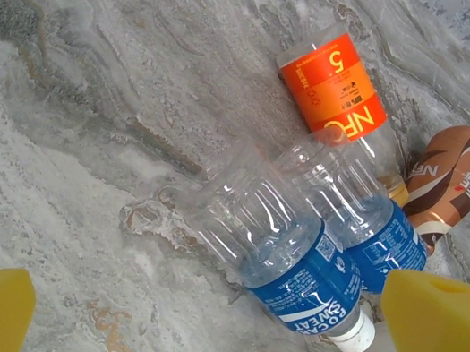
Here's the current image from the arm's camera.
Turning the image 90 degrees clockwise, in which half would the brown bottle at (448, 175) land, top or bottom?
Bottom.
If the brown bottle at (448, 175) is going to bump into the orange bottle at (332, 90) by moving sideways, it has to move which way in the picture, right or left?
Left.
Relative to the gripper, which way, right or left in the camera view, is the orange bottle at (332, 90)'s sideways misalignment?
Right.
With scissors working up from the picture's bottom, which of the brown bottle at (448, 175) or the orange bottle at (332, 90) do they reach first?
The brown bottle.
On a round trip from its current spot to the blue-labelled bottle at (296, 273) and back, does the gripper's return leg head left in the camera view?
Yes.
